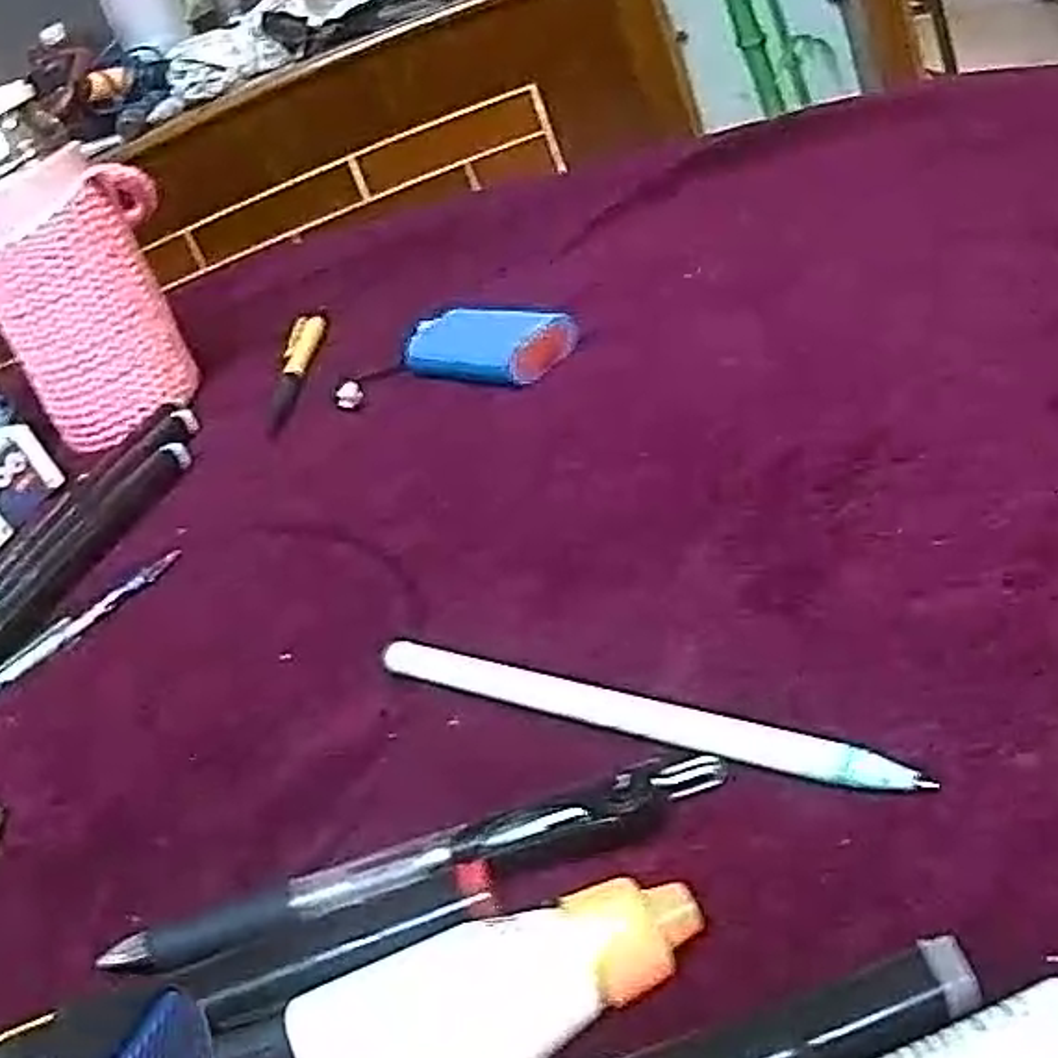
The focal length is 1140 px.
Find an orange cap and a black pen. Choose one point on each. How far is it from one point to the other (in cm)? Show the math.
Orange cap: pixel (632, 918), depth ≈ 18.6 cm
Black pen: pixel (623, 810), depth ≈ 21.8 cm
Gap in the image plane ≈ 1.4 cm
Depth gap = 21.8 - 18.6 = 3.2 cm
Distance = sqrt(gap in the image plane^2 + depth gap^2) = sqrt(1.4^2 + 3.2^2) = 3.5 cm
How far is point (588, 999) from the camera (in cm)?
18.0
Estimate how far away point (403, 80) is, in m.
1.036
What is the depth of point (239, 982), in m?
0.204
